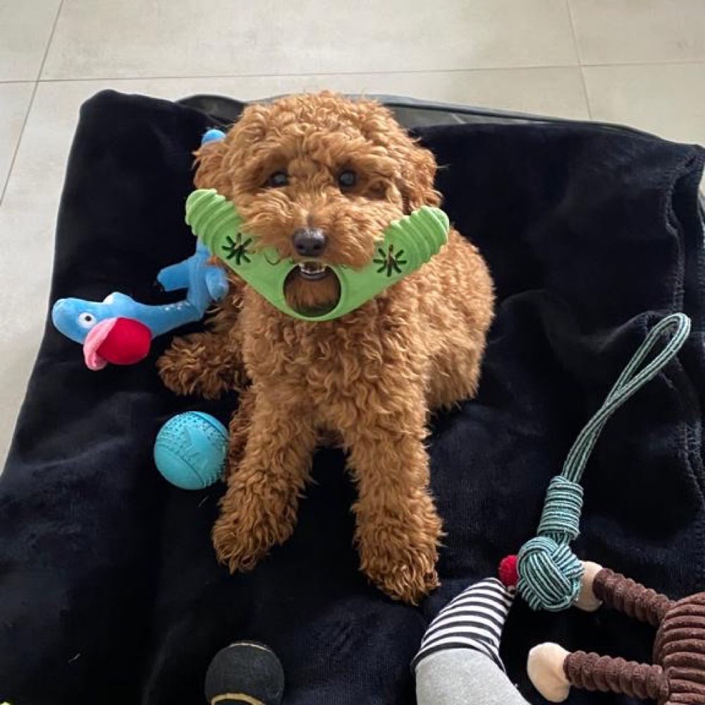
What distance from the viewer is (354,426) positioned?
1.09 meters

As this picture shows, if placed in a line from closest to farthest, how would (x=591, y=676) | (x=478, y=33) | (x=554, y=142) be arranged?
1. (x=591, y=676)
2. (x=554, y=142)
3. (x=478, y=33)

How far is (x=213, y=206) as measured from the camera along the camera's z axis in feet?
3.28

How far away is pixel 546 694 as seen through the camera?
102 cm

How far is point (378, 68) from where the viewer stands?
6.79ft

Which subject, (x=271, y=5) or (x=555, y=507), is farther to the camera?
(x=271, y=5)

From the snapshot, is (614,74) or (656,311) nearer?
(656,311)

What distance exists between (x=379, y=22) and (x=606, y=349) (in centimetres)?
118

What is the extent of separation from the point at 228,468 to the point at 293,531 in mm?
131

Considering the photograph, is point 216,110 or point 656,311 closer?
point 656,311

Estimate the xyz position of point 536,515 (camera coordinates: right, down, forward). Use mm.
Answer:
(251, 221, 1271)

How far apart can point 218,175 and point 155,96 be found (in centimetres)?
109

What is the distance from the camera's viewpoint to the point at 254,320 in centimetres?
110

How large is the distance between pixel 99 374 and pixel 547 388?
675 millimetres

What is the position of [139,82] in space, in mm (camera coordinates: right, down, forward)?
(-470, -596, 2062)

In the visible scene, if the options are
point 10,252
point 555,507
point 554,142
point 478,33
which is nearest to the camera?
point 555,507

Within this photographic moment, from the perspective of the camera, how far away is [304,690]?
3.60 ft

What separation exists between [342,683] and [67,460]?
0.48m

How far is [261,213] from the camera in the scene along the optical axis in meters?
0.92

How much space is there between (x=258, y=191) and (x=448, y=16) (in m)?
1.37

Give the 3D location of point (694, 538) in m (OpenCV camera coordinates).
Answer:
(0.43, 0.23, 1.17)

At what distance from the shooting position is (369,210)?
3.12 feet

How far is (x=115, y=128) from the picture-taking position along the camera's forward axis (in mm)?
1540
